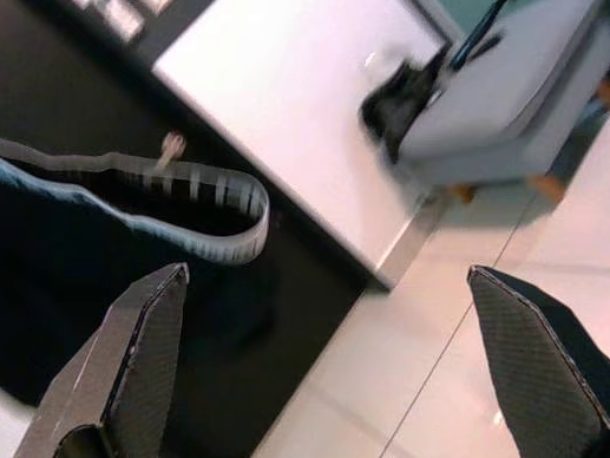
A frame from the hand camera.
In this image, the depth of the spot at (177, 31) is roughly 1195 mm.
Going straight from the spot at (126, 322) to the spot at (557, 398) covers 75 mm.
The spot at (510, 312) lies at roughly 99 mm from the camera.
Straight-line distance, the spot at (510, 312) to the spot at (561, 115): 1159 mm.
The camera sees the spot at (561, 115) at a depth of 1089 mm.
The spot at (387, 430) and the spot at (177, 31) are 1102 mm apart.
The scene depth at the spot at (557, 398) is 81 mm.
